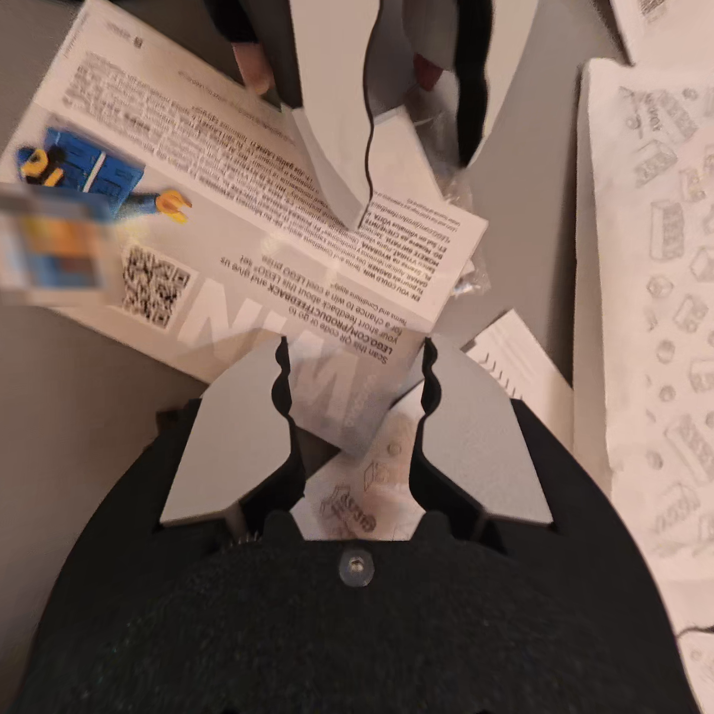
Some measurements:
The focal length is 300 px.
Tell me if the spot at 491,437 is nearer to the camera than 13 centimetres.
Yes.
